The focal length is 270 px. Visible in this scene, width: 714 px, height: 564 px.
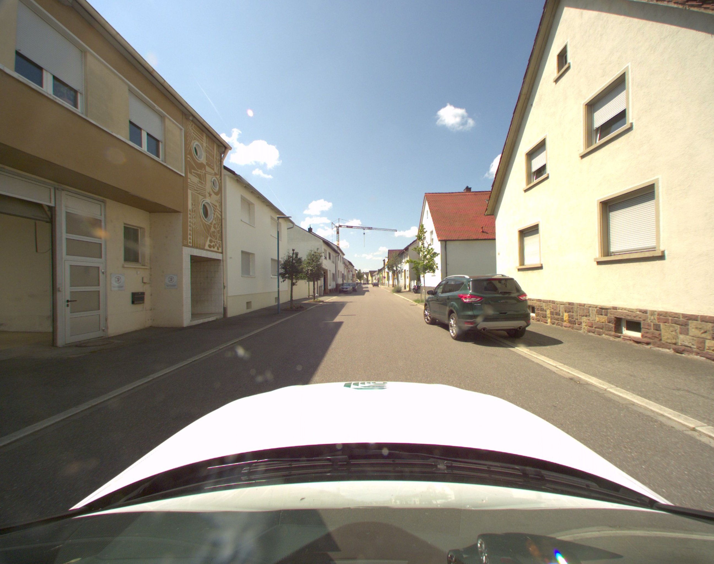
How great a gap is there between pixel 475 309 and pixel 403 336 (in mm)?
2044

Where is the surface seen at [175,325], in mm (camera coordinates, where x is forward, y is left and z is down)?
(9173, 6420, 1546)

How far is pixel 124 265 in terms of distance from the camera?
818cm

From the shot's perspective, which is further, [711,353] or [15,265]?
[15,265]

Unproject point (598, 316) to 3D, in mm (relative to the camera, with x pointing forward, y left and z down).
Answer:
(6664, -5908, 878)

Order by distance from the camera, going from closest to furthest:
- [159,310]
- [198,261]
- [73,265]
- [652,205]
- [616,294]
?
[652,205], [616,294], [73,265], [159,310], [198,261]

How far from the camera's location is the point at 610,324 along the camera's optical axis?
636cm

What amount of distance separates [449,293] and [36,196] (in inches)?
402

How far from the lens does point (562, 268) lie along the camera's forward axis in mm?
7933

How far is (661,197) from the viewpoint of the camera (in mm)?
5186

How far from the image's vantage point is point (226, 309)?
39.1 feet

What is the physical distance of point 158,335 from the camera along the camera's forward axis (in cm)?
786

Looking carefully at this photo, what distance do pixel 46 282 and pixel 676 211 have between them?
50.6 feet

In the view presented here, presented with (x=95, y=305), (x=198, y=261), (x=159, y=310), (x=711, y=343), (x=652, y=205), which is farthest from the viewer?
(x=198, y=261)

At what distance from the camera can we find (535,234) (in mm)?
9446

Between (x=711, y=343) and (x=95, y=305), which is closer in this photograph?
(x=711, y=343)

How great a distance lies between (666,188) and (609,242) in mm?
1671

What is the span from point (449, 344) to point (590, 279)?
417cm

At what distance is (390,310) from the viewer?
48.3 ft

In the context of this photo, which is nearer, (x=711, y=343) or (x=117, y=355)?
(x=711, y=343)

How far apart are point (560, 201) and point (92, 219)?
13.6 meters

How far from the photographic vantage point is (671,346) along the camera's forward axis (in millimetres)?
5053

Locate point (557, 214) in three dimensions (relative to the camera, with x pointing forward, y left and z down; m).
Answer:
(8.07, -5.92, -1.95)
